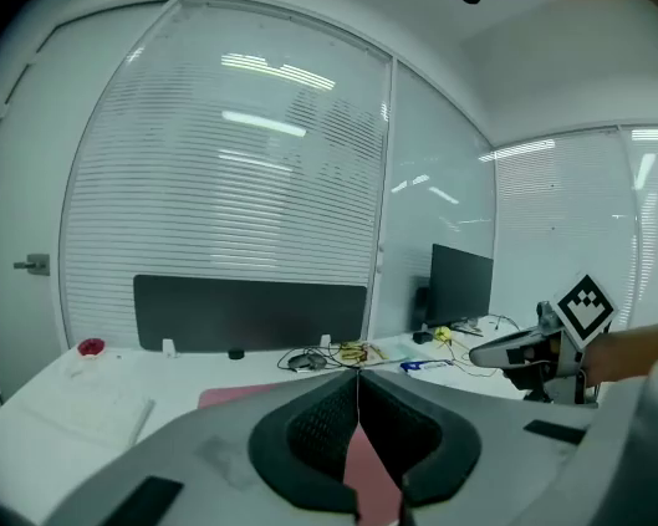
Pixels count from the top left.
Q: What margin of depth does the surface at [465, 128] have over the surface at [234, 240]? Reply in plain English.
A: 488 mm farther.
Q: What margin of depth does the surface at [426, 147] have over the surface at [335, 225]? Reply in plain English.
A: 172 mm farther.
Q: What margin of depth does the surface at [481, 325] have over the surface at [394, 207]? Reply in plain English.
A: 171 mm farther.
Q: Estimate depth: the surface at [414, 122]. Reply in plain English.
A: I'd say 850 mm.
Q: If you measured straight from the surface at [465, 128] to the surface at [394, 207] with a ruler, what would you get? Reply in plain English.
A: 1106 mm
